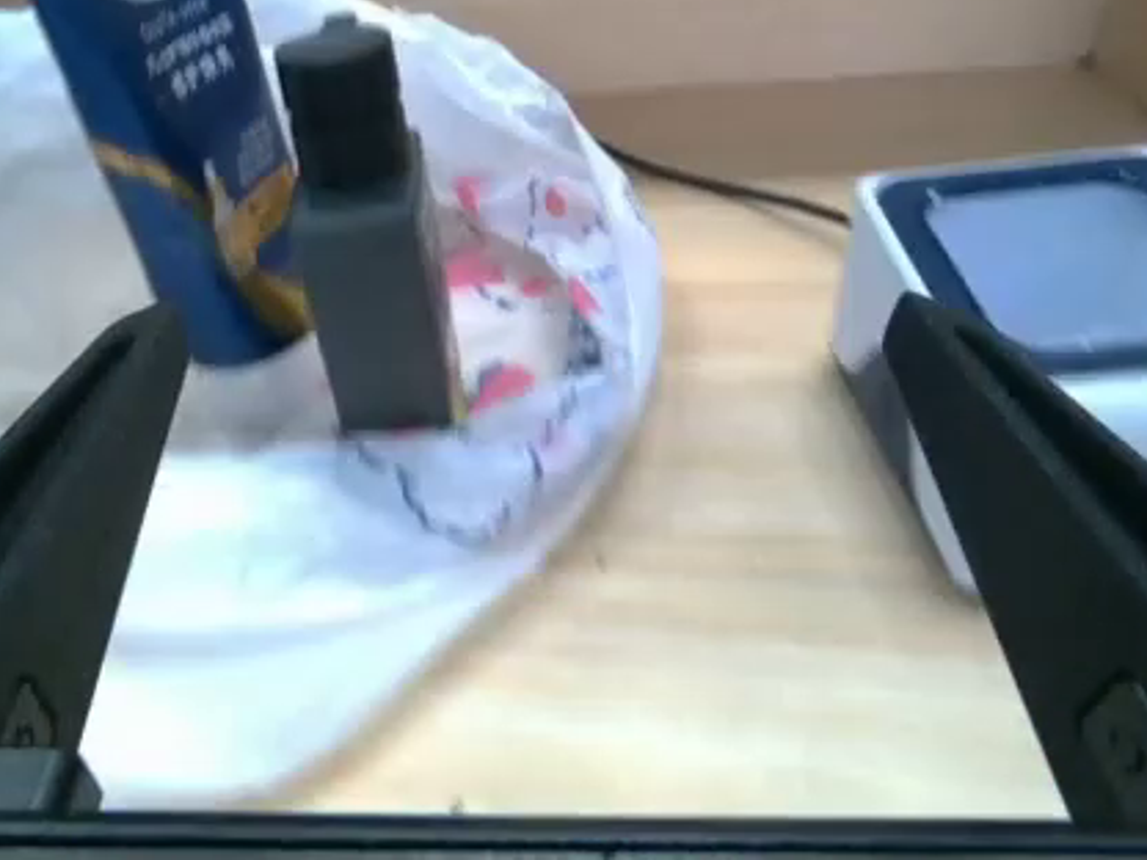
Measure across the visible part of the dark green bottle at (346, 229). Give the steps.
Physical span: about 3.8 cm
Opposite edges: (293, 238), (432, 216)
Apparent span = sqrt((432 - 293)^2 + (238 - 216)^2) = 141 px
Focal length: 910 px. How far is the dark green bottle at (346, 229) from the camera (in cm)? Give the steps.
Distance = focal length * physical span / apparent span = 910 * 3.8 / 141 = 24.5 cm
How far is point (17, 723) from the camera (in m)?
0.076
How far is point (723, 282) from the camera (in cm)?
37.3
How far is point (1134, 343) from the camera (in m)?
0.226
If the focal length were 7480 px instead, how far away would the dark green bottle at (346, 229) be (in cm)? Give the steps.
Distance = focal length * physical span / apparent span = 7480 * 3.8 / 141 = 201.6 cm
